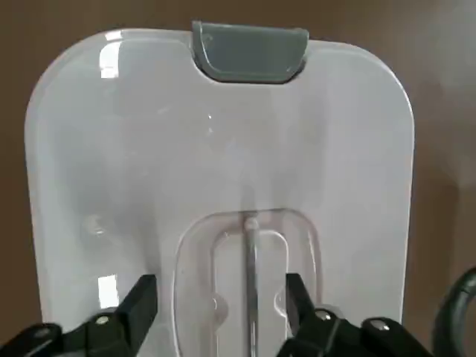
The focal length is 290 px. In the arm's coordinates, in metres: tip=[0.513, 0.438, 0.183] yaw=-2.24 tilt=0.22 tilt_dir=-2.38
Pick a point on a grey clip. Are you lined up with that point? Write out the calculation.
Grey clip: pixel (242, 53)
Going straight down, the gripper lands at: (217, 263)
Gap right in the picture ≈ 0.015 m
Gap up in the picture ≈ 0.121 m
Picture right, in the arm's axes = (cos(yaw), sin(yaw)) = (cos(-2.24), sin(-2.24)) = (-0.620, -0.784)
Picture up, in the arm's axes = (-sin(yaw), cos(yaw)) = (0.784, -0.620)
Move = gap right × picture right + gap up × picture up = 0.015 × (-0.620, -0.784) + 0.121 × (0.784, -0.620) = (0.086, -0.087) m
New position = tip + move = (0.513, 0.438) + (0.086, -0.087) = (0.599, 0.351) m
Length of the move = √(0.086² + (-0.087)²) = 0.122 m
Lined up (within 0.02 m)? 0.122 ≥ 0.02, so no
